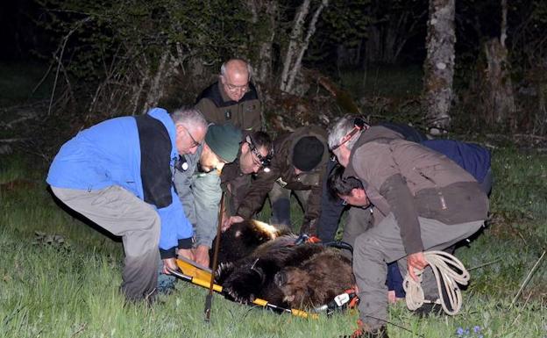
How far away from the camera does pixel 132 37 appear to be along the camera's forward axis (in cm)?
1101

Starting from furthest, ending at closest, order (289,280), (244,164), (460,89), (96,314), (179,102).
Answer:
(460,89)
(179,102)
(244,164)
(289,280)
(96,314)

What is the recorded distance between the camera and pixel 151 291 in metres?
5.86

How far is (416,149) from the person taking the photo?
5.27 m

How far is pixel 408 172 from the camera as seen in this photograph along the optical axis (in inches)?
206

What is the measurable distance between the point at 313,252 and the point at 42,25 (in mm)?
6921

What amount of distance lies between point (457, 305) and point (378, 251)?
70 cm

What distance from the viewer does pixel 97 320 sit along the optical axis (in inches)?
197

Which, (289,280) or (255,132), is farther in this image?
(255,132)

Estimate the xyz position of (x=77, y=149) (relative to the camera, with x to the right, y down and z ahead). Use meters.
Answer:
(-1.44, -0.14, 5.72)

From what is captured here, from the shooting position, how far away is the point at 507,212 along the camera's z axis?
351 inches

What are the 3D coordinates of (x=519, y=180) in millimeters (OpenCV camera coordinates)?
(3297, 153, 10445)

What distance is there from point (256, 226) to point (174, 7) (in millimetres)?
4230

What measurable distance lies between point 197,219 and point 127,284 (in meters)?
1.37

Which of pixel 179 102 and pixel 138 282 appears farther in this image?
pixel 179 102

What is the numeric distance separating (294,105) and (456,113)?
3669mm

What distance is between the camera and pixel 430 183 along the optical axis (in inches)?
205

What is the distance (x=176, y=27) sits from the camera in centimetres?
1076

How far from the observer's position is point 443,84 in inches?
504

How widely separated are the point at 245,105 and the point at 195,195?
157 centimetres

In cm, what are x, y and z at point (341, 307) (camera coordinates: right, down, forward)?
(51, 105, 589)

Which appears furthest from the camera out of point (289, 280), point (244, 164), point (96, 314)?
point (244, 164)

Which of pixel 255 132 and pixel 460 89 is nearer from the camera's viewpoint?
pixel 255 132
